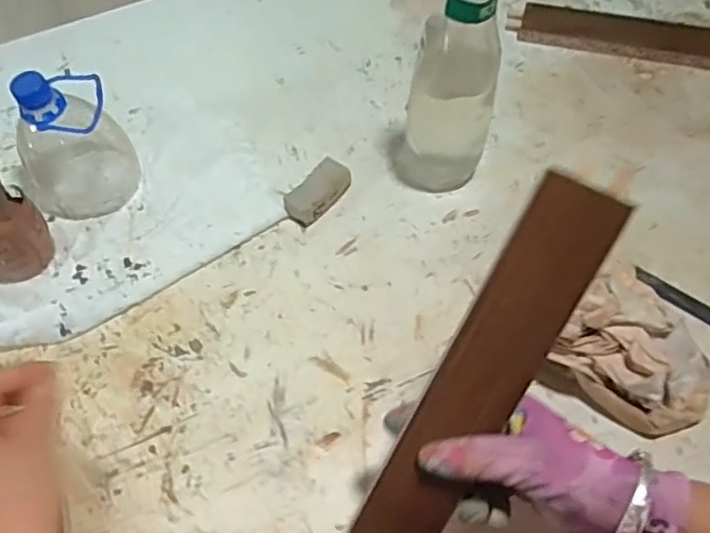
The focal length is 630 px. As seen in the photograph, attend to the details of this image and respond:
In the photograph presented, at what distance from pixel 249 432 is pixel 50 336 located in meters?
0.199

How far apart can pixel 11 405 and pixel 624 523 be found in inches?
13.68

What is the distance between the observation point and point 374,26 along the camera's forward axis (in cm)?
77.7

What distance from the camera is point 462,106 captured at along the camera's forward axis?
0.546m

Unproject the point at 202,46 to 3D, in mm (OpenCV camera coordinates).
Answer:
(-181, -260, 751)

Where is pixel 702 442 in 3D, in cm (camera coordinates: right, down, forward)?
(27.0, 13.8, 49.2)

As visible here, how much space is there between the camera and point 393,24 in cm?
77.8

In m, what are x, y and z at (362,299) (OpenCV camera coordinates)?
(0.006, 0.030, 0.567)

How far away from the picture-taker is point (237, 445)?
49.6 centimetres

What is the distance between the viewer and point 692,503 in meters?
0.336

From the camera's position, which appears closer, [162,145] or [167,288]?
[167,288]

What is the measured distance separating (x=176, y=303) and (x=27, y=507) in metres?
0.279

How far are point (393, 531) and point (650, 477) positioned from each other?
6.00 inches

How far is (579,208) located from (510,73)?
1.378 ft

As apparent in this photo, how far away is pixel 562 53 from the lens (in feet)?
2.421

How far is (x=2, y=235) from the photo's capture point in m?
0.534

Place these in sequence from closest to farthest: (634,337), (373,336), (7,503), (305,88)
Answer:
(7,503) → (634,337) → (373,336) → (305,88)

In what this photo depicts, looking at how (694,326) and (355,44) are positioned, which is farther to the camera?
(355,44)

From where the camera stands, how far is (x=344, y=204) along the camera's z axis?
0.627 m

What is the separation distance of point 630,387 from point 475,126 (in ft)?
0.835

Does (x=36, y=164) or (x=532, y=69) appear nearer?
(x=36, y=164)

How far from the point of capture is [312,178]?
0.613 meters

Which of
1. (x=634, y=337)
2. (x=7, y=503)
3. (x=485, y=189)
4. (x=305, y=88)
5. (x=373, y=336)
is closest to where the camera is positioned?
(x=7, y=503)
